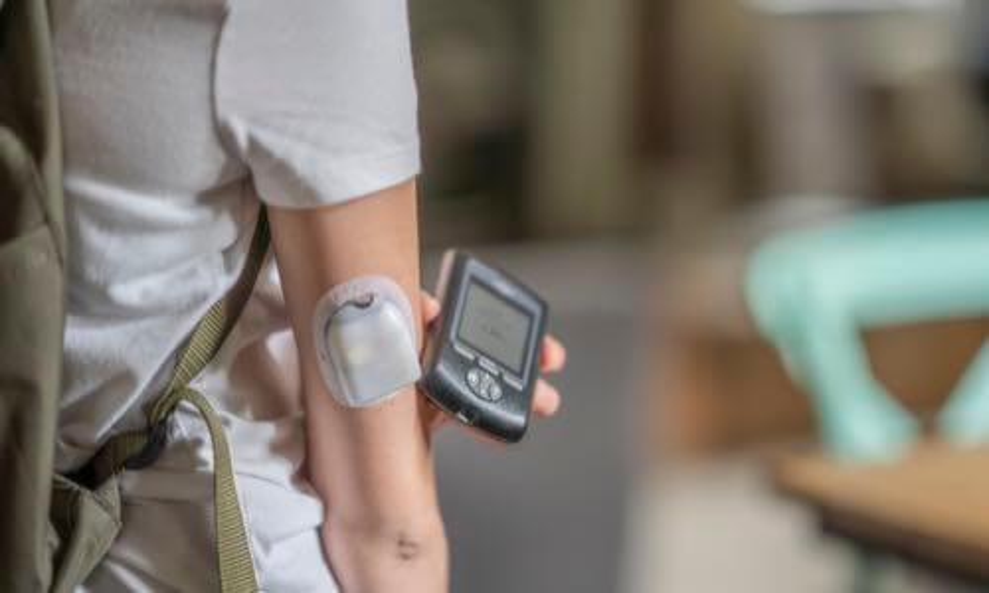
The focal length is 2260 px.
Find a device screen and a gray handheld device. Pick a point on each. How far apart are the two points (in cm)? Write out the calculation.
Device screen: at (495, 327), depth ≈ 115.3 cm
Gray handheld device: at (483, 346), depth ≈ 112.6 cm
Offset across the image ≈ 1.1 cm
Depth offset = 115.3 − 112.6 = 2.7 cm
Straight-line distance = √(offset across the image² + depth offset²) = √(1.1² + 2.7²) = 2.9 cm
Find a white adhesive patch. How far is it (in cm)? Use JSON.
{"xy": [366, 340], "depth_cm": 103.4}
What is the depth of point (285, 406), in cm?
109.0
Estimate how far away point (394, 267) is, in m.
1.036
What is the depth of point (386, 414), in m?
1.057
